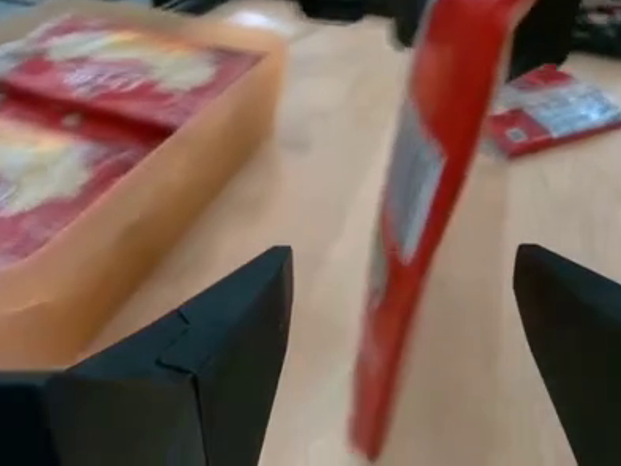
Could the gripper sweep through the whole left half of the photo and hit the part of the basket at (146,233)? yes
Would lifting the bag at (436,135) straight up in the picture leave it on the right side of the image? yes
